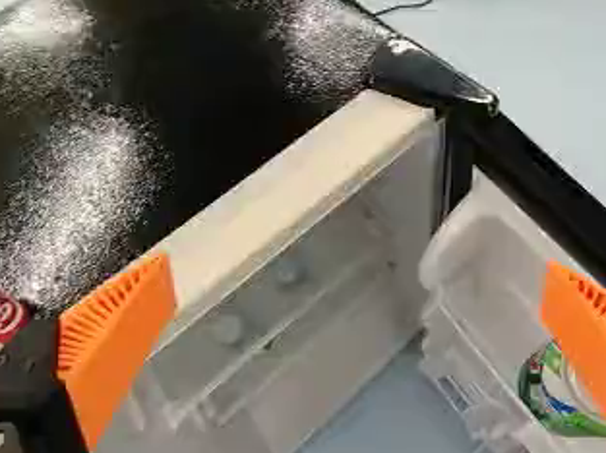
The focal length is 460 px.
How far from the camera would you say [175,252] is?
0.319 metres

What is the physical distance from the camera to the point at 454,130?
32.3 centimetres

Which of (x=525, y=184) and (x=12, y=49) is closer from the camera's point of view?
(x=525, y=184)

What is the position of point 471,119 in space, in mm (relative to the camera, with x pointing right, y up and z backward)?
(119, 75, -308)

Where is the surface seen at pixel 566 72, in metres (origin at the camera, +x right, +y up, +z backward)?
(0.755, 0.438, -1.204)

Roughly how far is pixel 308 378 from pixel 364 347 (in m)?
0.129

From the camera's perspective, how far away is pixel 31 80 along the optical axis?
1.385ft

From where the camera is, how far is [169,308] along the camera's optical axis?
0.620ft

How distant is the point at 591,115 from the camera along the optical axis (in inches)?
44.70

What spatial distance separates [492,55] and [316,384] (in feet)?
3.365

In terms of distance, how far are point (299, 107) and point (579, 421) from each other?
27.9cm

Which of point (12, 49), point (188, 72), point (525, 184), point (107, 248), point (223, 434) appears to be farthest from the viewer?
point (223, 434)

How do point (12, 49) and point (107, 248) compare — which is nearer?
point (107, 248)

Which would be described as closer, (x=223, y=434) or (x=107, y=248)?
(x=107, y=248)

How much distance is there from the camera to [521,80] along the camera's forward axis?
4.023 ft

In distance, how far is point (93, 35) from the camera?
1.407ft

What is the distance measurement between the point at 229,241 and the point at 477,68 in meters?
1.213

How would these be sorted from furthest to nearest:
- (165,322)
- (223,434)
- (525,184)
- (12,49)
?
(223,434) → (12,49) → (525,184) → (165,322)

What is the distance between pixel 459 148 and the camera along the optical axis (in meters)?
0.331

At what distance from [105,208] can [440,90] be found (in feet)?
0.824

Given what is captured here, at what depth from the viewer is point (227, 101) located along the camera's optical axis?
1.192ft

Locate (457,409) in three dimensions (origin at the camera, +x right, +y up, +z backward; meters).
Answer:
(0.302, -0.351, -0.914)

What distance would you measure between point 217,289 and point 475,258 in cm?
21.2
